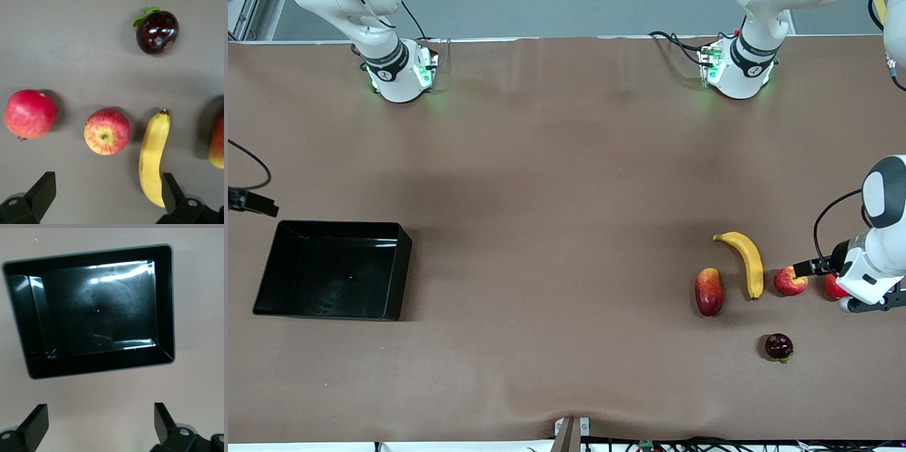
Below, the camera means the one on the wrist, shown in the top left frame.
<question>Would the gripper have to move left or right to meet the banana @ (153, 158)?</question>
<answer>right</answer>
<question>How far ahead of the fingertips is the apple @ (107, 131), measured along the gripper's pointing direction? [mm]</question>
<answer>108</answer>
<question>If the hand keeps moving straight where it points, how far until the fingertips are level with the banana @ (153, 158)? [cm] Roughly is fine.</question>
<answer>14</answer>
